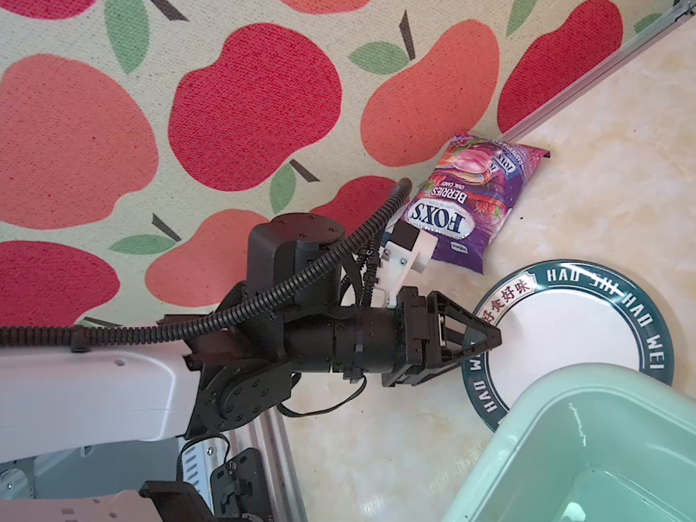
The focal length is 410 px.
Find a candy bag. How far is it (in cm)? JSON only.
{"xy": [465, 200], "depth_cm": 46.8}
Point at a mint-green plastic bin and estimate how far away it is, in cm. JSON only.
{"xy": [588, 425], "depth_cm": 24.2}
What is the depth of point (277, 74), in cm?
41.2
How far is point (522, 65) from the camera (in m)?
0.52
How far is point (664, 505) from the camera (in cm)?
32.1
